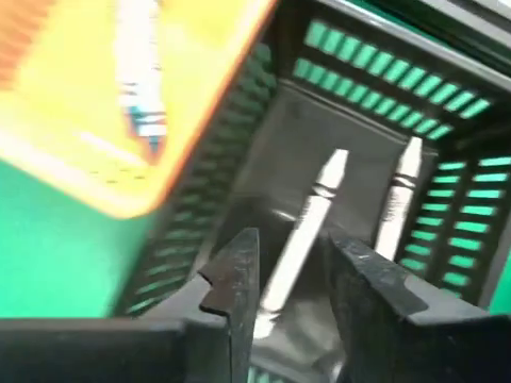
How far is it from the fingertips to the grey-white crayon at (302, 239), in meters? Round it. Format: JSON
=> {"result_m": 0.05}
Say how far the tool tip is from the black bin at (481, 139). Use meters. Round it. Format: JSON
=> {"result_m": 0.10}
